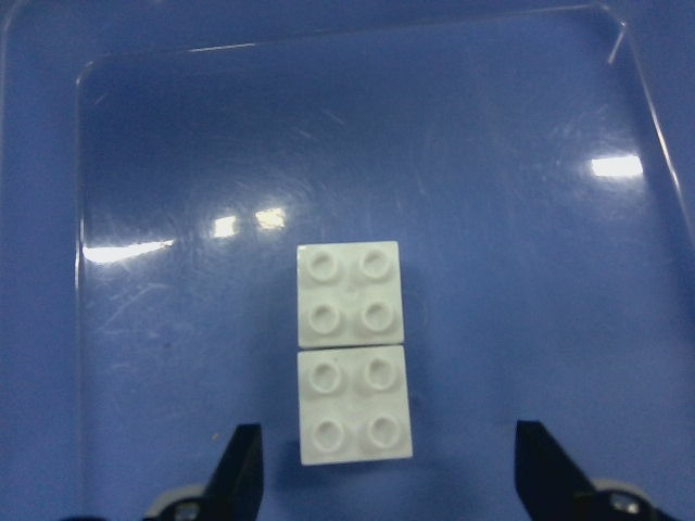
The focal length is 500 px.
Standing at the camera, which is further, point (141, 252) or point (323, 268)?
point (141, 252)

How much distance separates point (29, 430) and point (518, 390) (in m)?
0.15

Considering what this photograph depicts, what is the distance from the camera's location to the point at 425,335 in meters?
0.17

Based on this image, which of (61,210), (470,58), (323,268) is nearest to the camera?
(323,268)

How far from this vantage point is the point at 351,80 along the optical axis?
0.20 metres

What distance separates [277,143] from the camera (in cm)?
18.8

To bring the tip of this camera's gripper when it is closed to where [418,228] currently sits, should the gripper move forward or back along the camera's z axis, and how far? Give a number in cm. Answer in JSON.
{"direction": "forward", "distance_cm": 2.1}

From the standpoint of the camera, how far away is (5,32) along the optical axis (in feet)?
0.54

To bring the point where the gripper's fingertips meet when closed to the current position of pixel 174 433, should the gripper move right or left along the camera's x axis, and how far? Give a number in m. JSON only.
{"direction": "left", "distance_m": 0.069}

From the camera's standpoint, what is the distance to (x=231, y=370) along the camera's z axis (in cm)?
16.8

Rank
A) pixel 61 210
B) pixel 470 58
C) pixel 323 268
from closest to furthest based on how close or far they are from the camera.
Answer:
pixel 323 268, pixel 61 210, pixel 470 58

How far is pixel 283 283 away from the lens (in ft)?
0.57

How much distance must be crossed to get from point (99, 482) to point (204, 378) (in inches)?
1.76

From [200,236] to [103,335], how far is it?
4.6cm

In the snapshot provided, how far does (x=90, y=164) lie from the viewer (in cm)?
18.5

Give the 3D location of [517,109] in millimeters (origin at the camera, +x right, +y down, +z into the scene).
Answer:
(62, -57, 192)

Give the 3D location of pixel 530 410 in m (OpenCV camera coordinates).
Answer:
(0.058, 0.051, 0.165)

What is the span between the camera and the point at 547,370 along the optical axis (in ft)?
0.55

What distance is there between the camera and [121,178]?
7.24 inches

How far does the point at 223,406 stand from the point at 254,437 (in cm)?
2.8

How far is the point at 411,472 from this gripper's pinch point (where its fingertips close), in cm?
1.2

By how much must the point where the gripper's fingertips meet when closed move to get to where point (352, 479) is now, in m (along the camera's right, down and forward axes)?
(-0.011, 0.011, 0.000)

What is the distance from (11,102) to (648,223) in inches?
8.79

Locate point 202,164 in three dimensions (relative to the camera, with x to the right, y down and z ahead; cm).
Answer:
(-5.6, -3.4, 18.6)

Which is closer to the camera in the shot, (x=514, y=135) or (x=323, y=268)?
(x=323, y=268)

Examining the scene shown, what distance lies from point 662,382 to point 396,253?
10.0cm

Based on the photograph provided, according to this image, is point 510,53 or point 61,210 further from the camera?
point 510,53
